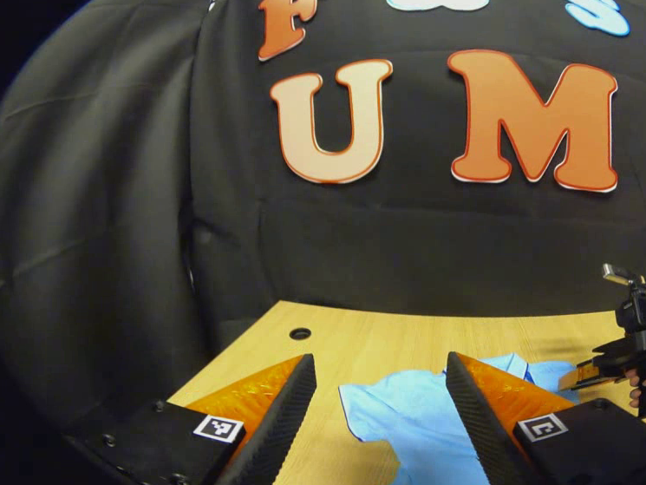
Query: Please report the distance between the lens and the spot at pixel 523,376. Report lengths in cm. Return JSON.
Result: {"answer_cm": 36.1}
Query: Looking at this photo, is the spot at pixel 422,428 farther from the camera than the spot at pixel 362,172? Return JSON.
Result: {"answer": false}
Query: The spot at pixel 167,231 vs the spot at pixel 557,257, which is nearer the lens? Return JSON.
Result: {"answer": "spot at pixel 557,257"}
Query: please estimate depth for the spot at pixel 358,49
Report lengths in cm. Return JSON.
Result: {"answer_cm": 48.2}
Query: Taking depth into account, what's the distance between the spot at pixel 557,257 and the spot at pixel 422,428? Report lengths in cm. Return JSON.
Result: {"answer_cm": 49.4}
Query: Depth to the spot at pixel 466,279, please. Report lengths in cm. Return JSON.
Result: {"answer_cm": 57.2}
